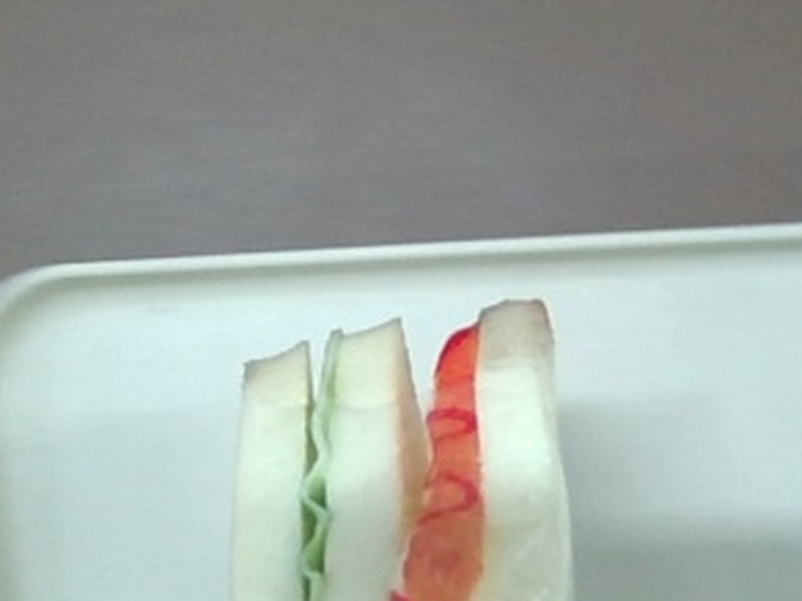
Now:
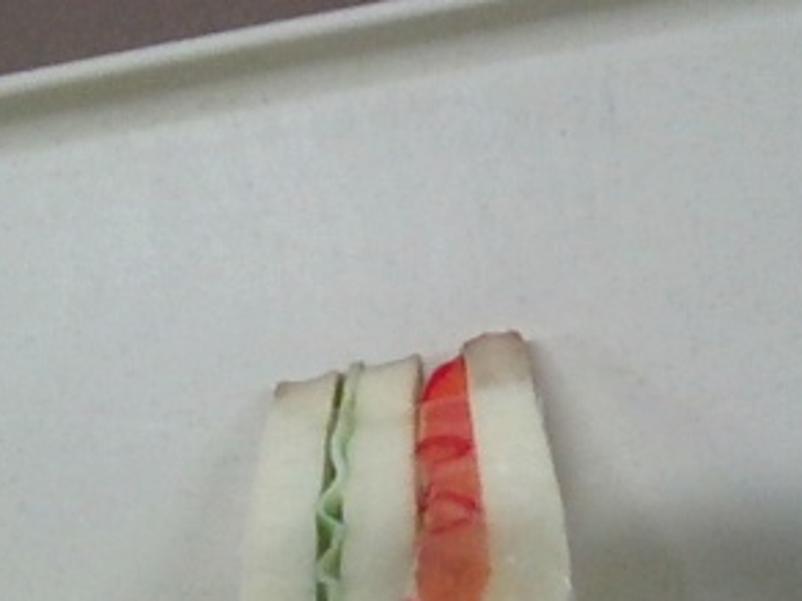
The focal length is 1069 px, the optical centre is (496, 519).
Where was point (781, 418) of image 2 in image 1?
out of view
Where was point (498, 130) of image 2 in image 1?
[797, 318]
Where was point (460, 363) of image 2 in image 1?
moved
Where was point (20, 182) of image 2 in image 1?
[452, 309]
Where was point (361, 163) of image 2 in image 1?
[698, 328]
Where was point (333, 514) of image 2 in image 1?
moved
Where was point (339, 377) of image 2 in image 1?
moved
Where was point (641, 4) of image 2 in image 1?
out of view
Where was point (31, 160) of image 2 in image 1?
[462, 295]
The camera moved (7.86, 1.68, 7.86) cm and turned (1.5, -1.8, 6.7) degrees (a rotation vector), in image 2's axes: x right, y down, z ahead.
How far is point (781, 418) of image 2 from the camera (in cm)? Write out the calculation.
In image 1: out of view, so can't triangulate
Depth ≈ 19.6 cm
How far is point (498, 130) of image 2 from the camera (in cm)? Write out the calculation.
In image 1: (797, 318)
Lens distortion: small
Corrected for the turn = (797, 318) rotated by (-1.5, 1.8, -6.7) degrees = (808, 309)
Parallax in x = 808 - 498 = 310 px
Pixels from centre = 808 - 496 = 312 px
Depth = (focal length * move right - pixels from centre * move ahead) / parallax = (1069 * 7.86 - 312 * 7.86) / 310 = (8402.34 - 2452.32) / 310 = 5950.02 / 310 = 19.2 cm
